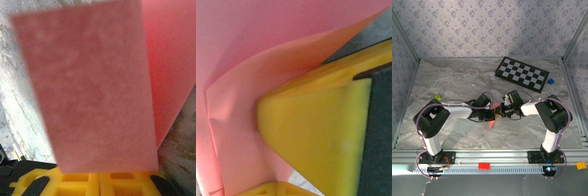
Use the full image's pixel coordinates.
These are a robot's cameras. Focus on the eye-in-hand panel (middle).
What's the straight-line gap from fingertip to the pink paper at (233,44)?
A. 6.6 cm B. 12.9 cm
A

